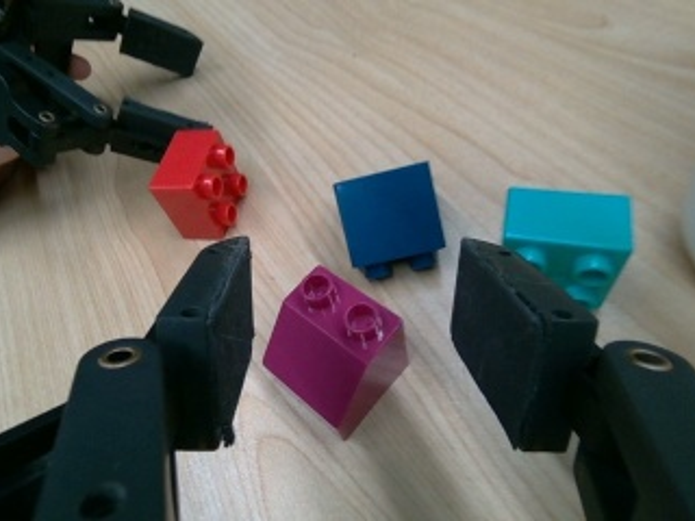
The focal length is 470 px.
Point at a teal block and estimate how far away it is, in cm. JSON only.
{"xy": [567, 231], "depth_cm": 12.6}
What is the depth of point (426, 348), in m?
0.149
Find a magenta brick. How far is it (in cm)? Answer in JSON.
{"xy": [335, 357], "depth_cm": 12.6}
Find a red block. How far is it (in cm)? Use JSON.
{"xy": [196, 187], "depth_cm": 17.1}
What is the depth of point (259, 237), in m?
0.190
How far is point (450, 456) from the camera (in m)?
0.130
